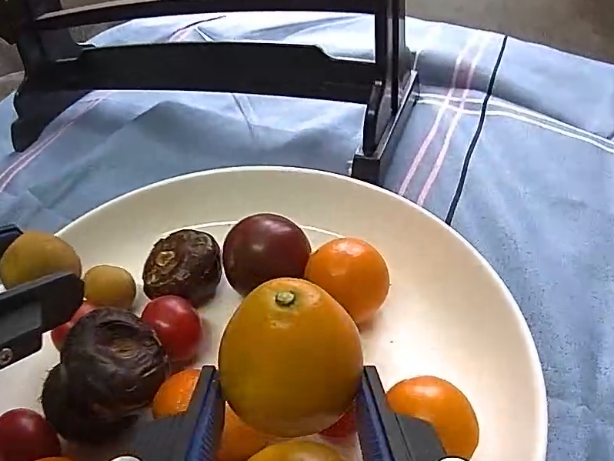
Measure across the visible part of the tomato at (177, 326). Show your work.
Real span ≈ 3.0 cm
Opposite edges: (157, 297), (196, 353)
Span in pixels = sqrt((196 - 157)^2 + (353 - 297)^2) = 68 px
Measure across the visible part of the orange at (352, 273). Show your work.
Real span ≈ 3.6 cm
Opposite edges: (321, 246), (384, 301)
Span in pixels = sqrt((384 - 321)^2 + (301 - 246)^2) = 84 px
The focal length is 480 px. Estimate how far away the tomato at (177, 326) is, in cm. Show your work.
Depth = focal length * real span / span in pixels = 480 * 3.0 / 68 = 21.2 cm
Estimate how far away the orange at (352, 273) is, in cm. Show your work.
Depth = focal length * real span / span in pixels = 480 * 3.6 / 84 = 20.6 cm
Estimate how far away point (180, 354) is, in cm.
19.6
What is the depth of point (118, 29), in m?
0.562
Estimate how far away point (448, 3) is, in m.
0.831
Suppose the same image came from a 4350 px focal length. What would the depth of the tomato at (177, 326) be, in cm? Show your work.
Depth = focal length * real span / span in pixels = 4350 * 3.0 / 68 = 191.9 cm
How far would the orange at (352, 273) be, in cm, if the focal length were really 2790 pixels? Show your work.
Depth = focal length * real span / span in pixels = 2790 * 3.6 / 84 = 119.6 cm
